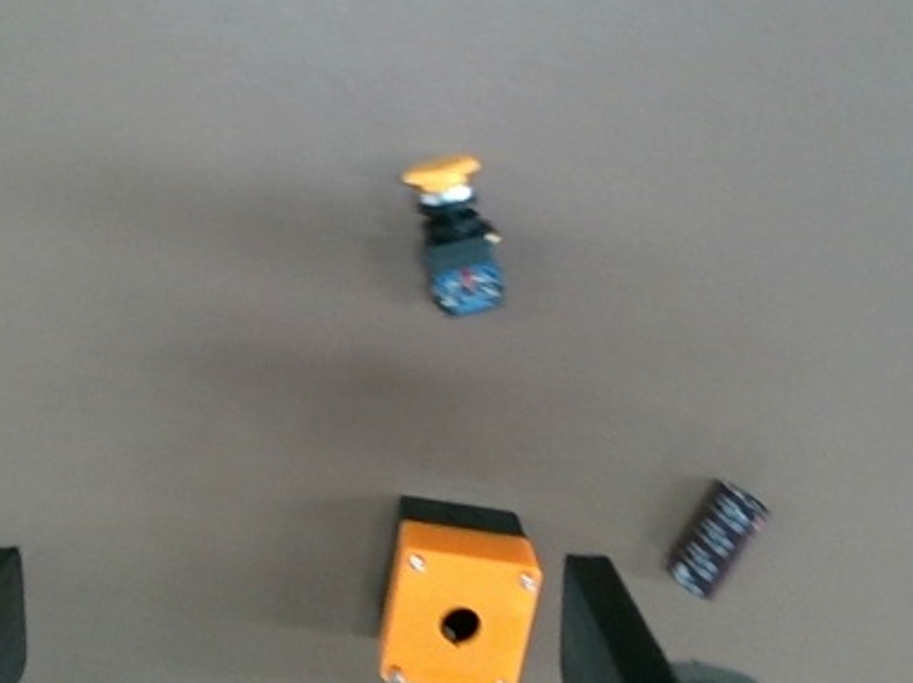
If the arm picks up objects in order from the left of the image to the right, which does it grab first, the orange-yellow-capped button at column 458, row 591 or the small dark cylinder at column 719, row 537?
the orange-yellow-capped button
If the arm picks up the orange-yellow-capped button at column 458, row 591 and sets it down on the small dark cylinder at column 719, row 537, is its sideways motion in the image rightward?
yes
